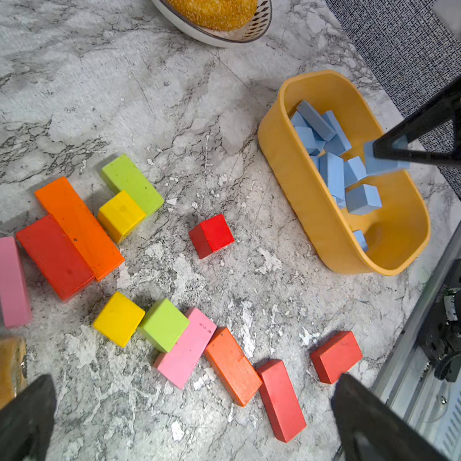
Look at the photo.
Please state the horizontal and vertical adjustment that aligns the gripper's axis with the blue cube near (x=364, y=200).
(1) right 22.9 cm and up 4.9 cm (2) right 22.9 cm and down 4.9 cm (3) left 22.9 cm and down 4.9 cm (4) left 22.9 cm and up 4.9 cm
2
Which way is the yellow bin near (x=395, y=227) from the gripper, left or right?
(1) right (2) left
1
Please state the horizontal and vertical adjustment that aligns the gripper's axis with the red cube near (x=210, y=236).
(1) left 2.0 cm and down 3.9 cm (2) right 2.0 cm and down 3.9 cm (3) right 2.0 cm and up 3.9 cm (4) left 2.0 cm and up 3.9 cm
2
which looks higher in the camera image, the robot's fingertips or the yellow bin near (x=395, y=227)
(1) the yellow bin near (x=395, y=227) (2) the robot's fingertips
1
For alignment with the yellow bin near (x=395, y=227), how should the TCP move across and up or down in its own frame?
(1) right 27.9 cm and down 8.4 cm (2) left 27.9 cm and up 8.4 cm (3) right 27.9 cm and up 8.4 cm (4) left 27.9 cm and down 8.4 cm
1
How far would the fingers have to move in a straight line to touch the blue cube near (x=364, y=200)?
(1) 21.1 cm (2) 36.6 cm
2
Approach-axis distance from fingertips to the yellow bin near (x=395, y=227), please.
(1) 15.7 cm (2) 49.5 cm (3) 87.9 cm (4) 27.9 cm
4
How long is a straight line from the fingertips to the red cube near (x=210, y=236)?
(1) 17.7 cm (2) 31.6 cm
1
